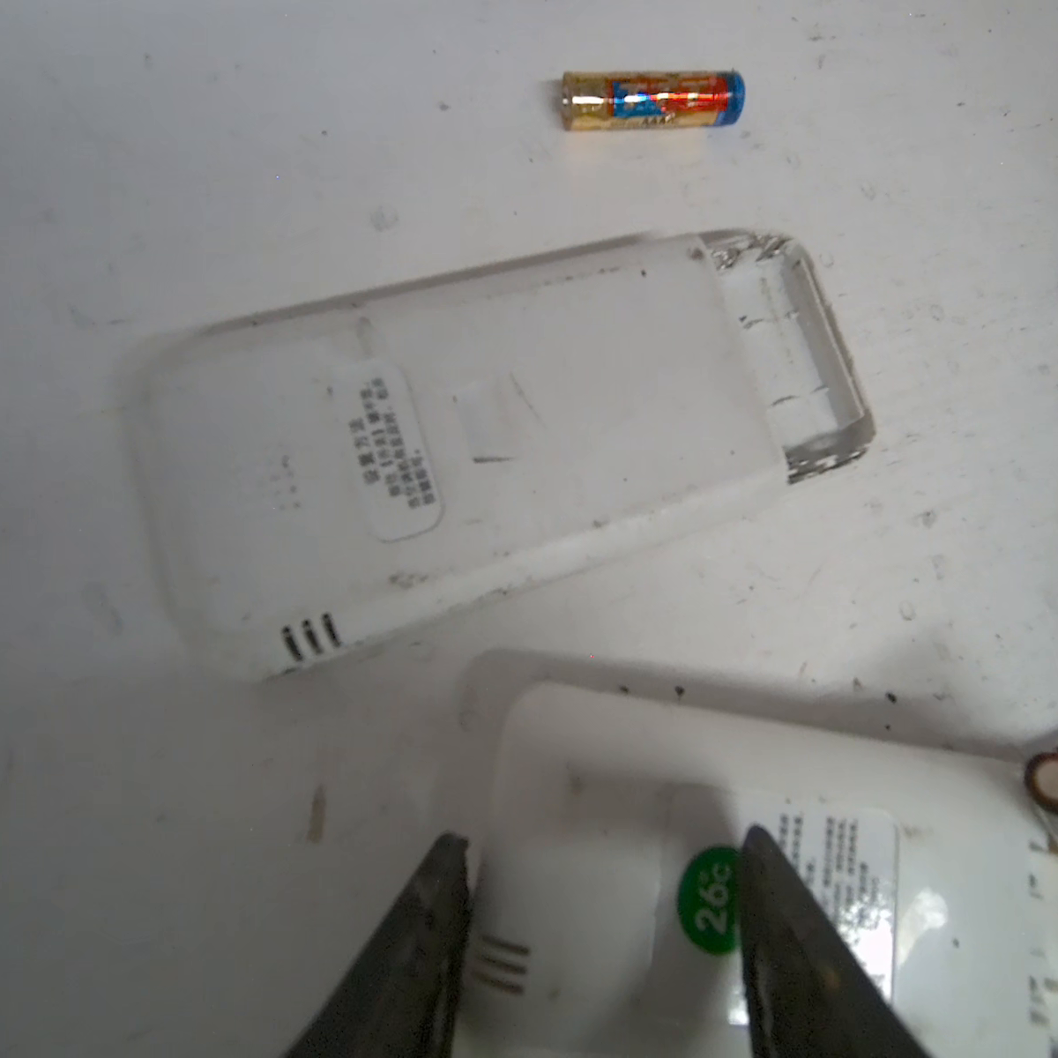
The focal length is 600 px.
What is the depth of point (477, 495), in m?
0.10
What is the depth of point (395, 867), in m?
0.10
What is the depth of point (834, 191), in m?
0.15
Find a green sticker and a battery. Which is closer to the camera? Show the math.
Green sticker: at (710, 875), depth ≈ 9.5 cm
Battery: at (639, 97), depth ≈ 13.0 cm
Comparison: 9.5 < 13.0
Answer: green sticker
